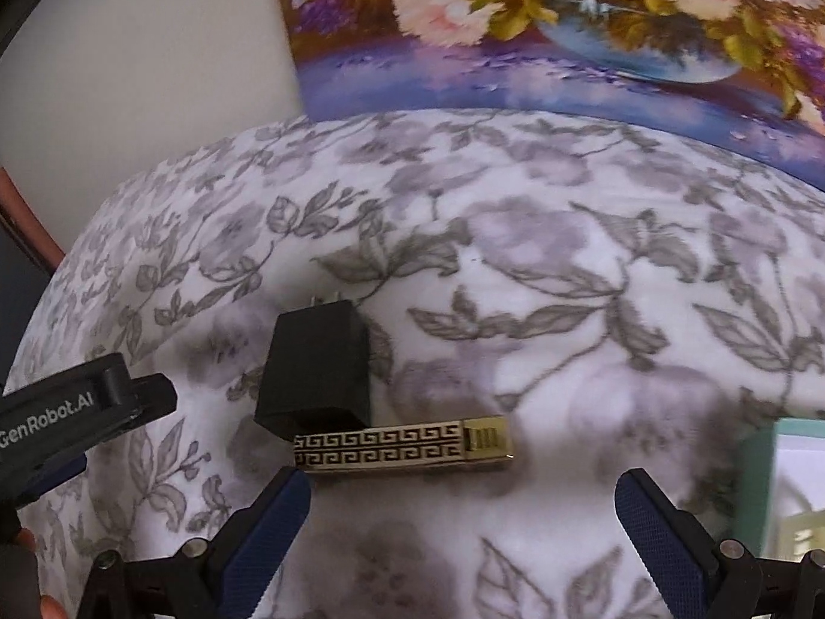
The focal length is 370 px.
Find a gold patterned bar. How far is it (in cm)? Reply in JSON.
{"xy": [474, 441], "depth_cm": 11.8}
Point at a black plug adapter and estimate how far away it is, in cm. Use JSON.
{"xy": [314, 387], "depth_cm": 12.3}
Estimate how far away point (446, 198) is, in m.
0.197
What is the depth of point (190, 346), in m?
0.165
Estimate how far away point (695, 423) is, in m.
0.126
